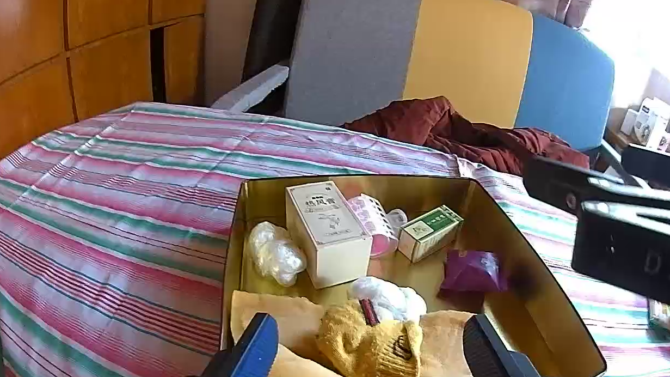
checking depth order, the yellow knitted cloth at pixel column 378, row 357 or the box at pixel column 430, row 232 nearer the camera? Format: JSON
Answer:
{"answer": "yellow knitted cloth"}
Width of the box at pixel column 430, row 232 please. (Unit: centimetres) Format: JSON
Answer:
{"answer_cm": 4.0}
